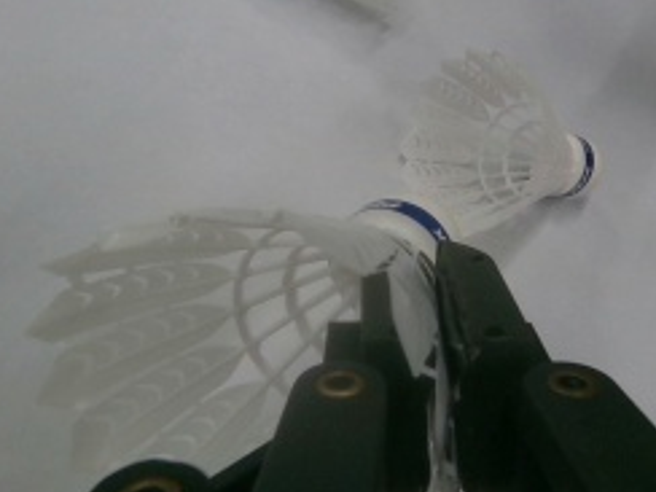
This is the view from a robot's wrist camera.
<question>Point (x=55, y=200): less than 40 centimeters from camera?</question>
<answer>Yes.</answer>
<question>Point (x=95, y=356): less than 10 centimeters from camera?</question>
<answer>No.</answer>
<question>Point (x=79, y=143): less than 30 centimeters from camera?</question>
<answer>Yes.</answer>
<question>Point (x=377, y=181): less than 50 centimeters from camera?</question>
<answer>Yes.</answer>
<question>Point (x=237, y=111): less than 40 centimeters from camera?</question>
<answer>Yes.</answer>
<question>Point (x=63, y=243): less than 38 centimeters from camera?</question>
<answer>Yes.</answer>
